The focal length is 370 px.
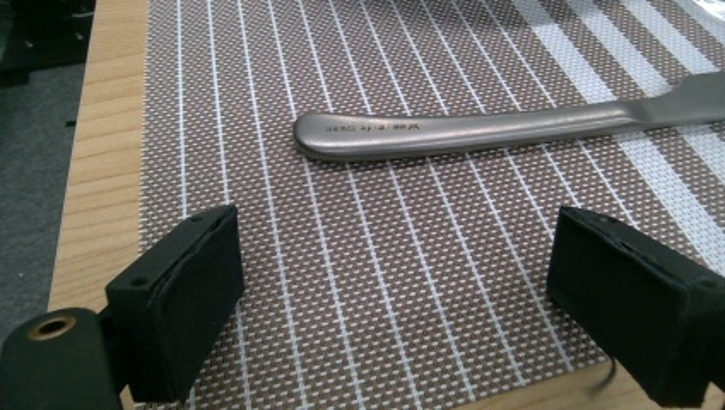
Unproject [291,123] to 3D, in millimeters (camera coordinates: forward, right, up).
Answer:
(127, -24, 28)

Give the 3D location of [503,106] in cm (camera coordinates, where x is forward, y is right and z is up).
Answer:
(13.0, 5.0, 3.5)

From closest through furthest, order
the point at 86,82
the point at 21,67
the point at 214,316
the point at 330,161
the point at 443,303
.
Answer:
the point at 214,316, the point at 443,303, the point at 330,161, the point at 86,82, the point at 21,67

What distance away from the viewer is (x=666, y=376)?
0.06 m

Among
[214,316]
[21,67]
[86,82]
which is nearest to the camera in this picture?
[214,316]

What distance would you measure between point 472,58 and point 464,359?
108 mm

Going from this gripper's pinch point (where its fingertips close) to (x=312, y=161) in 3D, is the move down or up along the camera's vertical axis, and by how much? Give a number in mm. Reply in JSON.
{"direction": "up", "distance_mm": 21}

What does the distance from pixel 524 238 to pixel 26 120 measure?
134.6 centimetres

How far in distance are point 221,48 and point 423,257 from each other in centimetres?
11.3

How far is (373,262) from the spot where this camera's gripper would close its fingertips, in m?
0.01

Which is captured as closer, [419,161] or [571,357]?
[571,357]

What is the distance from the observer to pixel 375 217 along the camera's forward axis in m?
0.11

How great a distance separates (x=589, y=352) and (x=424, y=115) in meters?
0.09

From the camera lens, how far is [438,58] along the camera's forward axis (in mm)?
142

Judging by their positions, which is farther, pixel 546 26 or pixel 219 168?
pixel 546 26

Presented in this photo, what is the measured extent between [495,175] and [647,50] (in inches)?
3.57

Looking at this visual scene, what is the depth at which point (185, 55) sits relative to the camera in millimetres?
144

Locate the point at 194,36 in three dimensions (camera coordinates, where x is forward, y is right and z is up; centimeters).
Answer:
(15.0, -6.8, 6.8)

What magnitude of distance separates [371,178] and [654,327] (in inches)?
3.04

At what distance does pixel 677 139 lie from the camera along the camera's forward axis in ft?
0.40

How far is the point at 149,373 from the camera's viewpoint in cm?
6.2

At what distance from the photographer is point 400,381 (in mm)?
89

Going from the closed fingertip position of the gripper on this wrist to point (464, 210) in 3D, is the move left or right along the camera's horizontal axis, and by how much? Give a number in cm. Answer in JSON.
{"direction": "right", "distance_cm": 2.1}

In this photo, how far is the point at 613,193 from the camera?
0.11m

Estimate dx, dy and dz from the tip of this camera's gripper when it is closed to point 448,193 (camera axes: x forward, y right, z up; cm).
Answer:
(0.0, 1.7, 1.1)

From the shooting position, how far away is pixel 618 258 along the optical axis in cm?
6.8
